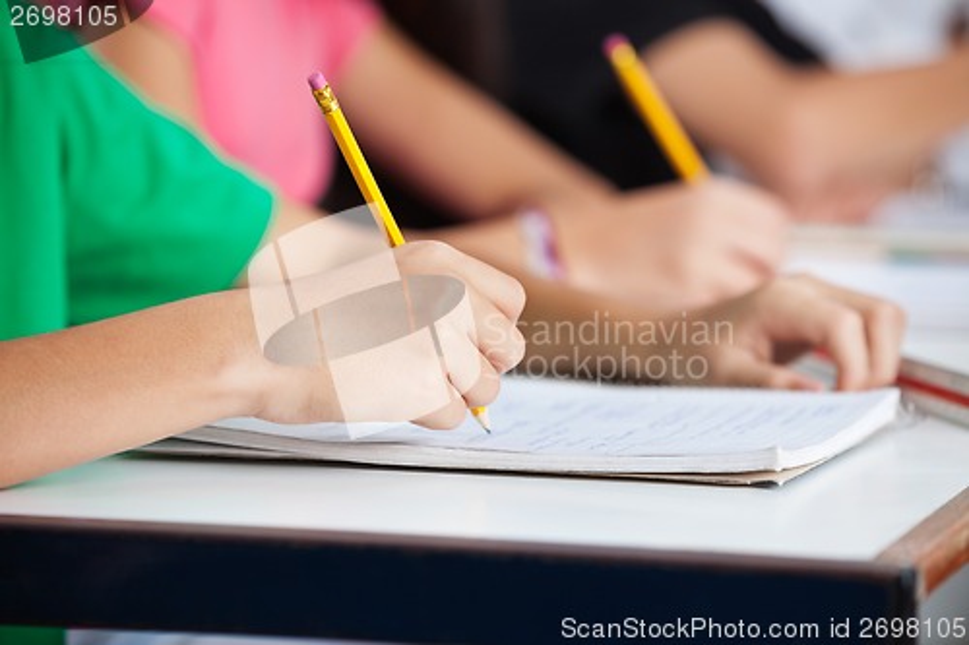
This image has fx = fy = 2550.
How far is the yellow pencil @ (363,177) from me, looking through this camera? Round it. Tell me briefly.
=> Looks like 39 in.
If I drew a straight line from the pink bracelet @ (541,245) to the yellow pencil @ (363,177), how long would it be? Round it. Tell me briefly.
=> The distance is about 22 in.
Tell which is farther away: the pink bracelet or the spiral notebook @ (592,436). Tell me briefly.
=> The pink bracelet lies farther out.
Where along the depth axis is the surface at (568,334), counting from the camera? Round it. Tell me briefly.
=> The camera is 46 in from the surface at (568,334).
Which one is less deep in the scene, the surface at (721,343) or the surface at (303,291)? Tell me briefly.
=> The surface at (303,291), it seems.
